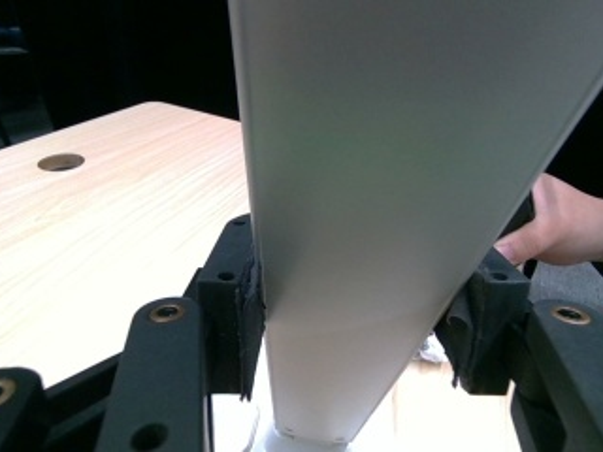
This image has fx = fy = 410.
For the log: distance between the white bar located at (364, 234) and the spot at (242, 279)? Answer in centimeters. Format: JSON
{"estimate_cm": 2.5}
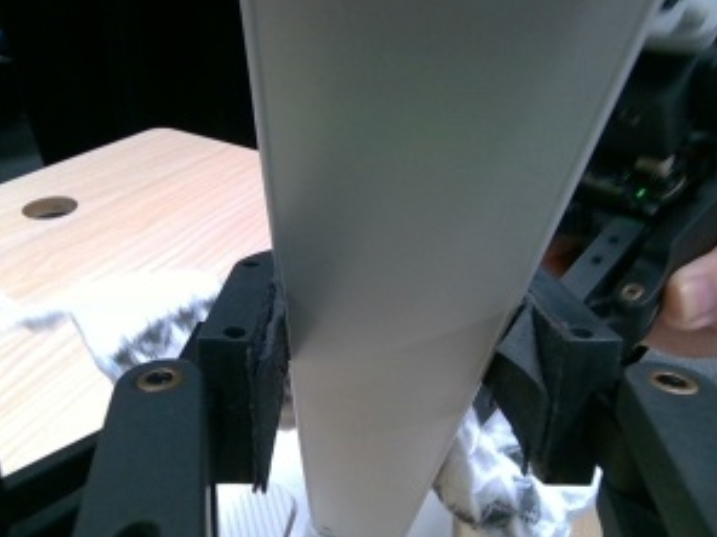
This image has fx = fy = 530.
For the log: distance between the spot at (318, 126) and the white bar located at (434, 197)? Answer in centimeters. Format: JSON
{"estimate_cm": 1.7}
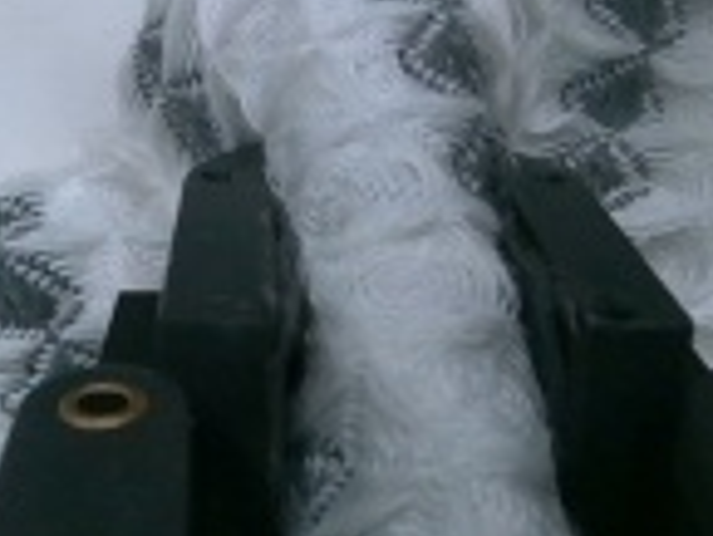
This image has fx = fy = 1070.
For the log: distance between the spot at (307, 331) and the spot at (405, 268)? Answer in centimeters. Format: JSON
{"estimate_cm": 0.9}
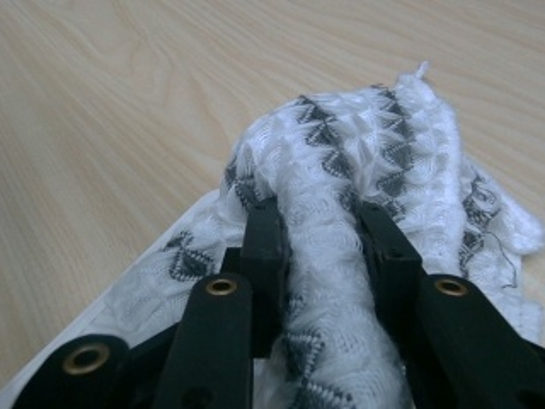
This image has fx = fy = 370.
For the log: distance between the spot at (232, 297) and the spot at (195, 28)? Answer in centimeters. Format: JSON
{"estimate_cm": 22.5}
